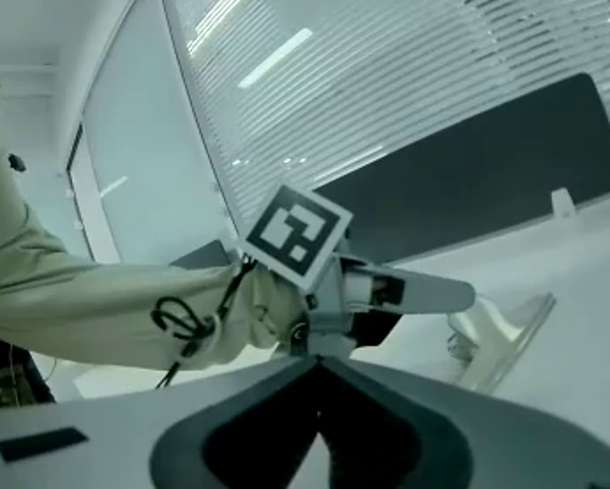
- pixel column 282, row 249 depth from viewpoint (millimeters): 197
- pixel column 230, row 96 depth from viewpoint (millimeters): 772
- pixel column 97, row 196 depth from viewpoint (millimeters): 1603
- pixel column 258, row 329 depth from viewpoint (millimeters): 213
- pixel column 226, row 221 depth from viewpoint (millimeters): 903
